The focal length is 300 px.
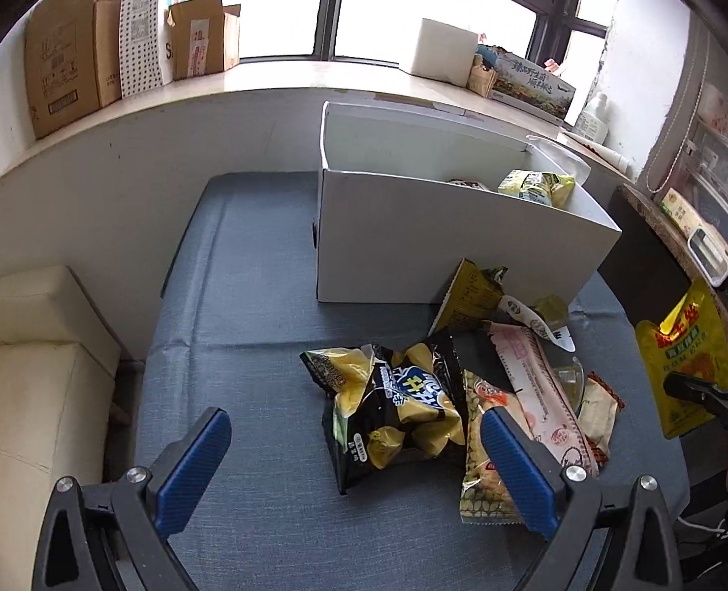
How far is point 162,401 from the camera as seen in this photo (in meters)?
0.174

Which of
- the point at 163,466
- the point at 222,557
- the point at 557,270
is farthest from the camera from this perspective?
the point at 557,270

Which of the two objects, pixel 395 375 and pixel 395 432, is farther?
pixel 395 375

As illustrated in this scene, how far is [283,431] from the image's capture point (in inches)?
7.07

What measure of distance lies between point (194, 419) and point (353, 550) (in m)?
0.136

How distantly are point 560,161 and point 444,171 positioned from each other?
199 mm

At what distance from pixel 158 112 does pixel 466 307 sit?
45.9cm

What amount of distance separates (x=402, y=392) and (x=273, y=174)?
368 mm

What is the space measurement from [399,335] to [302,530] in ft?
0.539

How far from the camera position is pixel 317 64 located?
0.602 metres

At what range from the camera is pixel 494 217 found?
20.0 centimetres

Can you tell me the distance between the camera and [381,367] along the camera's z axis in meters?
0.179

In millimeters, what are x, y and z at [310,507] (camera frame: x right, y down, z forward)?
(-32, 127, 149)

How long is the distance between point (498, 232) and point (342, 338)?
0.482 feet

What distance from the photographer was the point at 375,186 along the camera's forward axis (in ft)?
0.582

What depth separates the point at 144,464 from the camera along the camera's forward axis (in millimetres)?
142

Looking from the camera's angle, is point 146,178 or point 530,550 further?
point 146,178

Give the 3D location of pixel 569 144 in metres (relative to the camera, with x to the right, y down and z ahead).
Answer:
(0.430, -0.329, 0.470)

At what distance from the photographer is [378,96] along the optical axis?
1.172 ft

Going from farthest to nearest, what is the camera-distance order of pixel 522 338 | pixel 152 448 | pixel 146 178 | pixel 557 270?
pixel 146 178
pixel 557 270
pixel 522 338
pixel 152 448

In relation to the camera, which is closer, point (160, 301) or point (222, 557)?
point (222, 557)

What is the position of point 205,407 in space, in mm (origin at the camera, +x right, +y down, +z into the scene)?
(-110, 76, 179)

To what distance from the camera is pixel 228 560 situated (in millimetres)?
114
